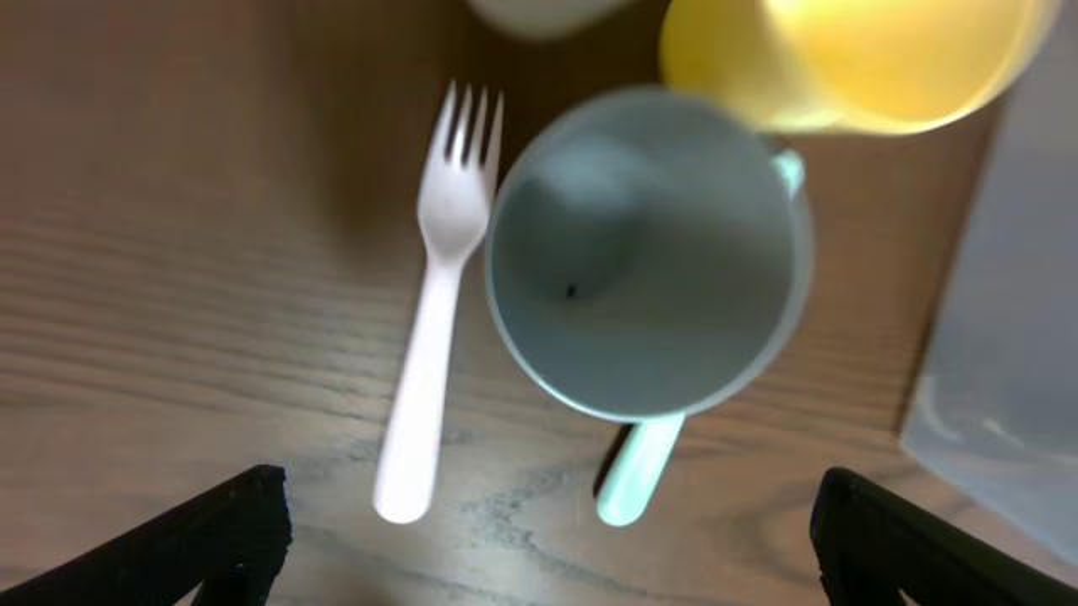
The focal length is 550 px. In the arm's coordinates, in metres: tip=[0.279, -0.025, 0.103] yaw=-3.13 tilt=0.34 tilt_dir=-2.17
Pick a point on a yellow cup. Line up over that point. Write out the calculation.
Yellow cup: pixel (869, 66)
Where the gripper would land: (479, 340)
Offset right in the picture ~ 0.104 m
Offset up in the picture ~ 0.090 m
Picture right, in the arm's axes = (cos(yaw), sin(yaw)) = (cos(-3.13), sin(-3.13)) = (-1.000, -0.012)
Picture up, in the arm's axes = (-sin(yaw), cos(yaw)) = (0.012, -1.000)
Move = offset right * picture right + offset up * picture up = 0.104 * (-1.000, -0.012) + 0.090 * (0.012, -1.000) = (-0.103, -0.091) m
Goal = tip + move = (0.279, -0.025) + (-0.103, -0.091) = (0.176, -0.116) m
Length of the move = sqrt((-0.103)**2 + (-0.091)**2) = 0.137 m
Lined up to begin with (within 0.02 m)? 0.137 >= 0.02, so no
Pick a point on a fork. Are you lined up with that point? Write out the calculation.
Fork: pixel (458, 177)
Where the gripper would land: (479, 340)
Offset right in the picture ~ -0.007 m
Offset up in the picture ~ 0.060 m
Picture right, in the arm's axes = (cos(yaw), sin(yaw)) = (cos(-3.13), sin(-3.13)) = (-1.000, -0.012)
Picture up, in the arm's axes = (-sin(yaw), cos(yaw)) = (0.012, -1.000)
Move = offset right * picture right + offset up * picture up = -0.007 * (-1.000, -0.012) + 0.060 * (0.012, -1.000) = (0.008, -0.060) m
Goal = tip + move = (0.279, -0.025) + (0.008, -0.060) = (0.287, -0.085) m
Length of the move = sqrt(0.008**2 + (-0.060)**2) = 0.061 m
Lined up (within 0.02 m)? 0.061 >= 0.02, so no
